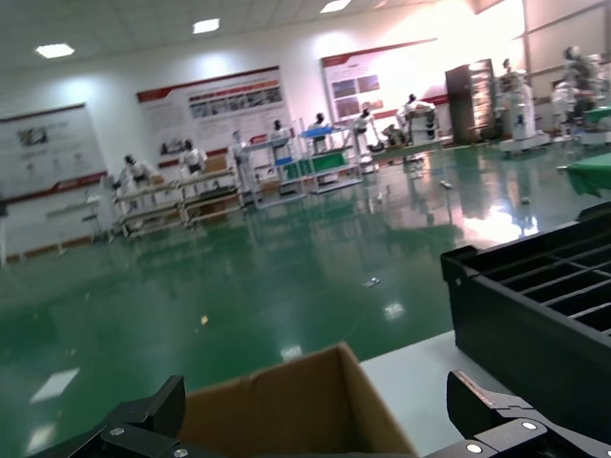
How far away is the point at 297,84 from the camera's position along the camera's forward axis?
786.0cm

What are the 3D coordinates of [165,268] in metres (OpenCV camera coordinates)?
(-1.571, 0.473, 4.278)

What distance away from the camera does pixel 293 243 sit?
166.36 inches

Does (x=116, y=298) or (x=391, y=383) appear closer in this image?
(x=391, y=383)

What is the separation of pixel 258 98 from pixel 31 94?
13.668 feet

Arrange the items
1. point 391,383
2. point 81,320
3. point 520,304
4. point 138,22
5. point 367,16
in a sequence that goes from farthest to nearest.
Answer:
point 367,16 > point 138,22 > point 81,320 > point 391,383 > point 520,304

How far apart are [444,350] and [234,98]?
7766 millimetres

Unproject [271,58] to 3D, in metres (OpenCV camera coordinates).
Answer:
(-0.646, -3.472, 7.685)

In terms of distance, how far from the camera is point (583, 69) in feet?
16.919

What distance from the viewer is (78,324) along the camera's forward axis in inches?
126.49

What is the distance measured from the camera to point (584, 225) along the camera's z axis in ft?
1.955

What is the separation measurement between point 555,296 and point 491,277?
87 millimetres

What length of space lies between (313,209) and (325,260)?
2.222 metres

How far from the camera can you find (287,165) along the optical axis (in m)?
6.924

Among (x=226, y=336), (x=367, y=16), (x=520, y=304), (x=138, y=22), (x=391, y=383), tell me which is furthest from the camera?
(x=367, y=16)

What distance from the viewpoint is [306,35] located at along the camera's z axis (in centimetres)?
772.5

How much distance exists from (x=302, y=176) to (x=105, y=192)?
3758mm

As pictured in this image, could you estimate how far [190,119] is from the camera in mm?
7510

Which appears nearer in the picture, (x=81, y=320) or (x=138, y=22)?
(x=81, y=320)

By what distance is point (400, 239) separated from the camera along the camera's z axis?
3.602 metres

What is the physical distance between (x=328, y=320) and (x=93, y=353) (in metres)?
1.708

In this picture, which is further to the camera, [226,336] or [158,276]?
[158,276]

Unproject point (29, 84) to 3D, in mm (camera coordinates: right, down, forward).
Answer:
(-4987, -2602, 6746)
